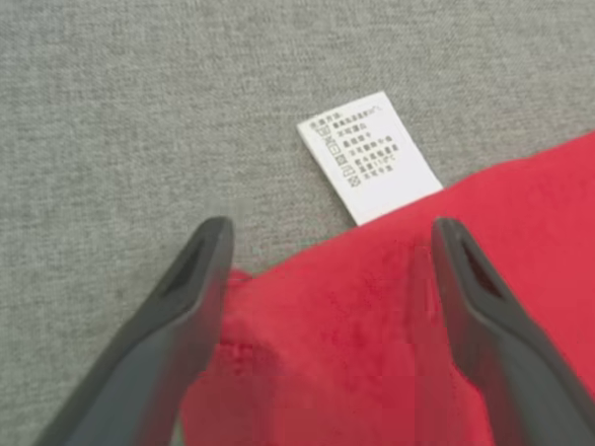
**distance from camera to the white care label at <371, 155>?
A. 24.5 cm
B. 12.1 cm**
B.

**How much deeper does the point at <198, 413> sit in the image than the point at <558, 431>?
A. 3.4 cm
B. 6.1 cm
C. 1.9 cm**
A.

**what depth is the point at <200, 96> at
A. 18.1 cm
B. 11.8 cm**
B.

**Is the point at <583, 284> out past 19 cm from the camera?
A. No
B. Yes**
A.

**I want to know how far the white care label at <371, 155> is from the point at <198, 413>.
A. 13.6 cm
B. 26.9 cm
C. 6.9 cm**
C.

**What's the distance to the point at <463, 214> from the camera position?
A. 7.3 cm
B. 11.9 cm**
B.

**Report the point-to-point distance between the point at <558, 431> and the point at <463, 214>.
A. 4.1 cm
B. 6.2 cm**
B.

